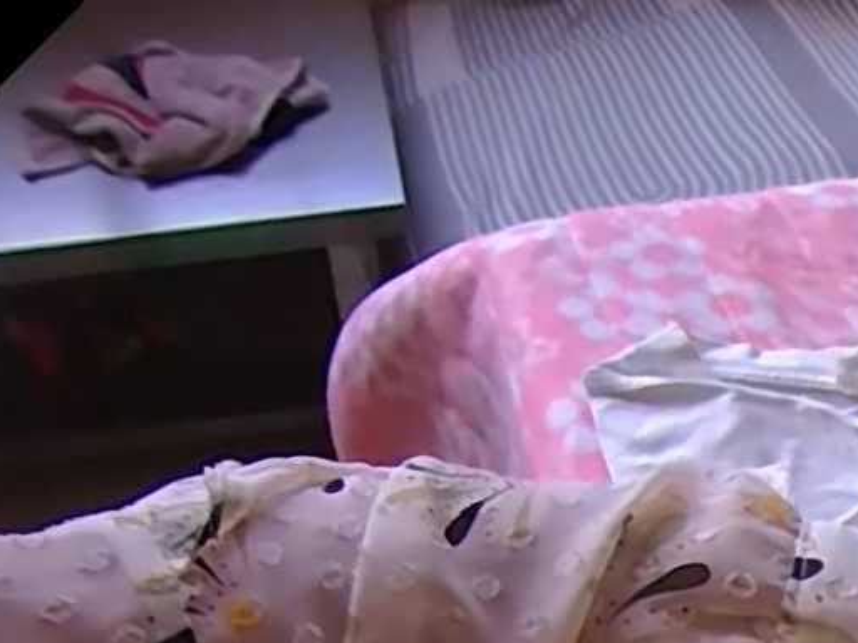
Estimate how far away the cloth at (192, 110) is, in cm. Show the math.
Endpoints: (23, 108), (328, 106)
Physical size: about 32.3 cm
Size in pixels = sqrt((328 - 23)^2 + (108 - 106)^2) = 305 px
Focal length: about 1110 px
Depth = focal length * physical size / size in pixels = 1110 * 32.3 / 305 = 117.6 cm
